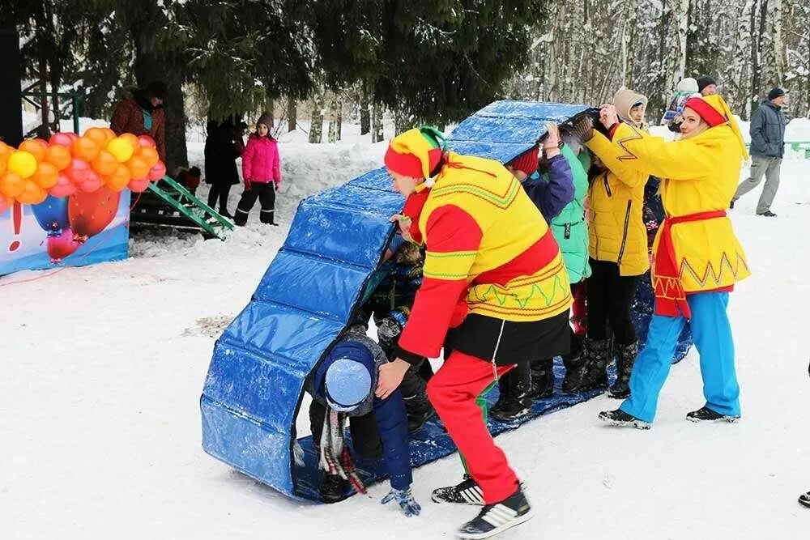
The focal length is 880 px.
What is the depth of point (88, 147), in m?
7.461
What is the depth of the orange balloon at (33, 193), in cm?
714.8
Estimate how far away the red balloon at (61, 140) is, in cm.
740.2
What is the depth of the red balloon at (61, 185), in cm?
741.0
